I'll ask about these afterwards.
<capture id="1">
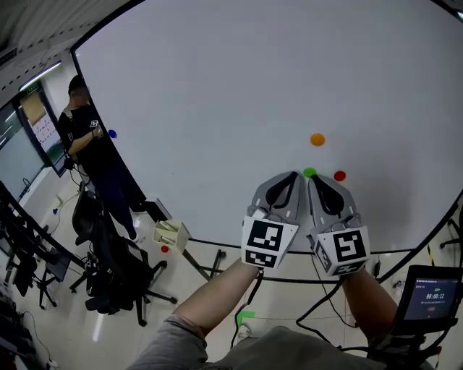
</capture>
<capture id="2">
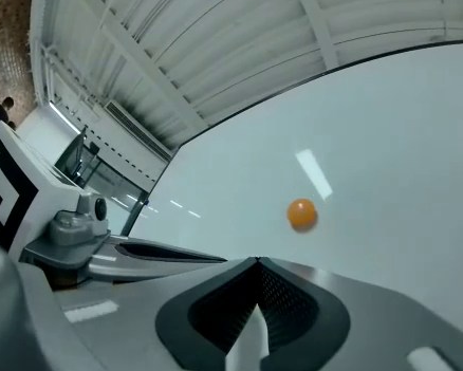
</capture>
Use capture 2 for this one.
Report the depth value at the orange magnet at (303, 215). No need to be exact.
~0.15 m

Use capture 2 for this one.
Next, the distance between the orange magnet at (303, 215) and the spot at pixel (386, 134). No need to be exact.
~0.14 m

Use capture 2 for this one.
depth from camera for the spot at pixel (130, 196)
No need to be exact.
~4.18 m

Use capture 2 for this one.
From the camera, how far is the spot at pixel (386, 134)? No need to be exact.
~0.13 m

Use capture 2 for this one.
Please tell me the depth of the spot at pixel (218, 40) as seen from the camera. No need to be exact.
~1.16 m

